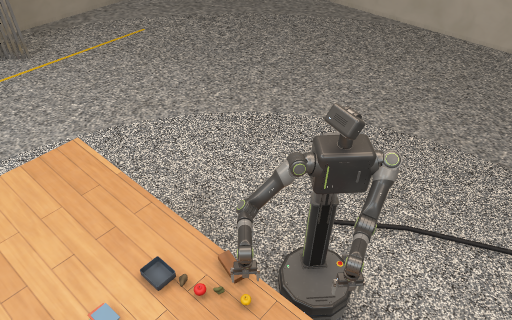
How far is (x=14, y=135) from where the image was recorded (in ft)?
14.342

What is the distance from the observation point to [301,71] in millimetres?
5561

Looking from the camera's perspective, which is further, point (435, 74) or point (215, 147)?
point (435, 74)

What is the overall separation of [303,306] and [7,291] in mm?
1711

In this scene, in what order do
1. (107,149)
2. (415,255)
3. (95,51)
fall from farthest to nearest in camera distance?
1. (95,51)
2. (107,149)
3. (415,255)

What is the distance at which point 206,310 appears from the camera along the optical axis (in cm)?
193.3

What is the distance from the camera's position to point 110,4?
740.9 centimetres

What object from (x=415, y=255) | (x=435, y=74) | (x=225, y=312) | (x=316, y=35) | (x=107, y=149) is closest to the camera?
(x=225, y=312)

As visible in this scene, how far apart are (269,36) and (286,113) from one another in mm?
2201

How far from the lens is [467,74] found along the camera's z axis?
18.246 ft

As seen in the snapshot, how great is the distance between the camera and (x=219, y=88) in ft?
17.008

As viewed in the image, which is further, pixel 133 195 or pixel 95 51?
pixel 95 51

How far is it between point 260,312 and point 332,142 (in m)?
0.900

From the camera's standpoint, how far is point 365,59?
5864mm

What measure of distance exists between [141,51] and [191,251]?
4.533 meters

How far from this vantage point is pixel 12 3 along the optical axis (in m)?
6.190

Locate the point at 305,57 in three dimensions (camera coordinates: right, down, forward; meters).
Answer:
(0.731, -1.514, 5.886)

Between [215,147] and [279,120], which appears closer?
[215,147]

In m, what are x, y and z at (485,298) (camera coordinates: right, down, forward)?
(1.704, 1.029, 2.960)

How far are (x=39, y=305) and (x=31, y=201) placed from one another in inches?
30.03

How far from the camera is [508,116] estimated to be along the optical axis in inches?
188.42

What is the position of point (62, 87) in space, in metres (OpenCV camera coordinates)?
(-2.499, -0.936, 5.149)

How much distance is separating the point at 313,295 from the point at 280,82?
3286 mm
